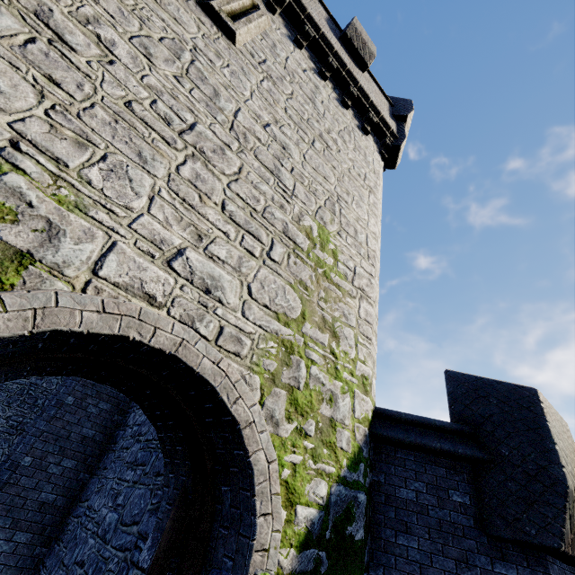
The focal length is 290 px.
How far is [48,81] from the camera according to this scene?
279cm

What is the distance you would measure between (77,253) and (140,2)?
13.7ft

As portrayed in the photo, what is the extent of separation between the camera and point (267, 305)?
3.64 meters

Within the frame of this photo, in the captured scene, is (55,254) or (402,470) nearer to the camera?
(55,254)

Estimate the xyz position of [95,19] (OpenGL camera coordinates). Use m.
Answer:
(-2.31, 3.22, -3.46)

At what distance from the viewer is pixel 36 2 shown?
9.86 ft

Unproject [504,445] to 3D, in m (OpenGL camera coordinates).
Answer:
(2.97, -2.16, -3.93)

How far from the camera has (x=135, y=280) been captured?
8.69ft

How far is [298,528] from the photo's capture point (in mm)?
2844

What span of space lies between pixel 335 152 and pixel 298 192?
2586 millimetres

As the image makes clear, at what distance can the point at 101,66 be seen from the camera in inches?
129

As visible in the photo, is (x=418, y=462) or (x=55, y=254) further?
(x=418, y=462)

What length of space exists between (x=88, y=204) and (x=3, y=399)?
18.0 metres

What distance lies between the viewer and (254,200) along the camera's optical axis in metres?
4.23

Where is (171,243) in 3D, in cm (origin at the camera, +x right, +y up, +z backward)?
(-123, 46, -304)

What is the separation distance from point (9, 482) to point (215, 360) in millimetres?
8059

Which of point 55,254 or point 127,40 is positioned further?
point 127,40

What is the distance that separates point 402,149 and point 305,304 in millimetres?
8733

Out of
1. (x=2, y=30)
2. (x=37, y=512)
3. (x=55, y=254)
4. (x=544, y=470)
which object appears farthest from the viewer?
(x=37, y=512)

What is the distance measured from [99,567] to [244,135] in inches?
286

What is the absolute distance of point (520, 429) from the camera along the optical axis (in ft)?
12.8

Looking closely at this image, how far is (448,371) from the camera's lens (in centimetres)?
507

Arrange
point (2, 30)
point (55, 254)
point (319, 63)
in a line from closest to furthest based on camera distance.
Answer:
1. point (55, 254)
2. point (2, 30)
3. point (319, 63)
